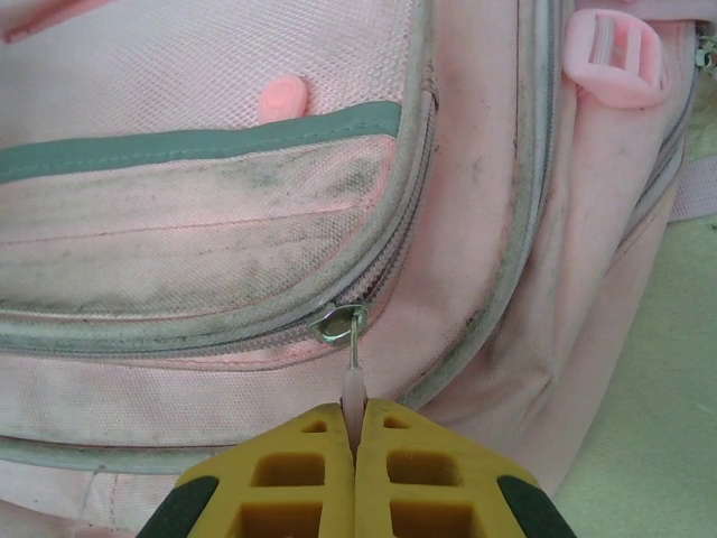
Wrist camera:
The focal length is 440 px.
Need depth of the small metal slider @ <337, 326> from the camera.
I'd say 10.1cm.

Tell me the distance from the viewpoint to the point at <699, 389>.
It's about 15.9cm away.

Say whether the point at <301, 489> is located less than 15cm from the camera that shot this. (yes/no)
Yes

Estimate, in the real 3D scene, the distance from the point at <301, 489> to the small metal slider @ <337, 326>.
4.4cm or so.

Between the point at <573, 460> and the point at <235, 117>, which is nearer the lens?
The point at <235, 117>, by the look of it.

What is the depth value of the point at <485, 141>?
The camera is 11.8cm from the point at <485, 141>.

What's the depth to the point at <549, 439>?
Maybe 14.6cm.

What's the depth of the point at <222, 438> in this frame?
About 11.5cm.

